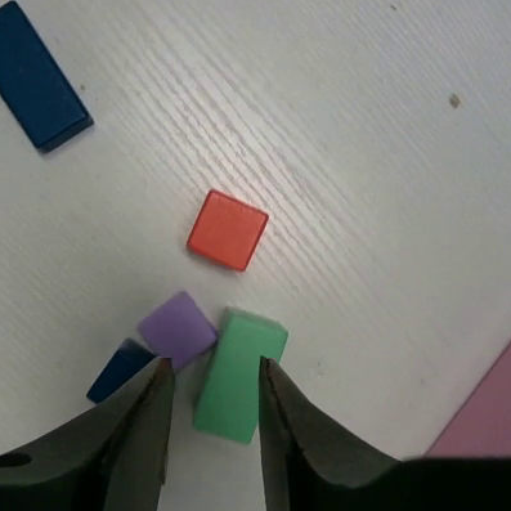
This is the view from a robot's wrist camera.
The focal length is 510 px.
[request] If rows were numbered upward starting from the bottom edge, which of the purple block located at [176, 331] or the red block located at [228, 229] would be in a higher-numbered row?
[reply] The red block
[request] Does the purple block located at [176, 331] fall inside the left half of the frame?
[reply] Yes
